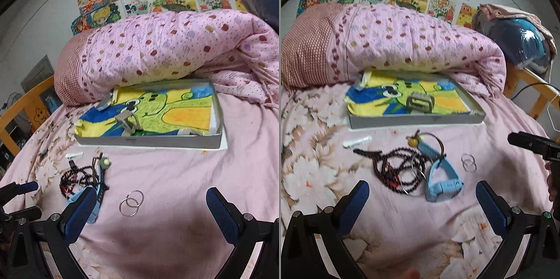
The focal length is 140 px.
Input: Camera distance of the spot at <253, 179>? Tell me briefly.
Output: It's 127mm away.
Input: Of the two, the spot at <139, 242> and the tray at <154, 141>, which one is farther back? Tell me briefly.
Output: The tray at <154, 141> sits farther back.
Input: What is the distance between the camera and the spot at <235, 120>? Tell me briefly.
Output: It's roughly 221mm from the lens.
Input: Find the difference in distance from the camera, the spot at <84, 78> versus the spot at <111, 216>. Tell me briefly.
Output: Roughly 244mm.
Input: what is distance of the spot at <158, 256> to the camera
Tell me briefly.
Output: The camera is 110mm from the spot at <158, 256>.
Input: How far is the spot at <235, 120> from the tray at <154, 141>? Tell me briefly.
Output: It comes to 174mm.
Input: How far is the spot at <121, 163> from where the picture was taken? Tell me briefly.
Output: Maybe 246mm.
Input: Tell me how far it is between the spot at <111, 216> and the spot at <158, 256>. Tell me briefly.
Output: Roughly 90mm in a straight line.
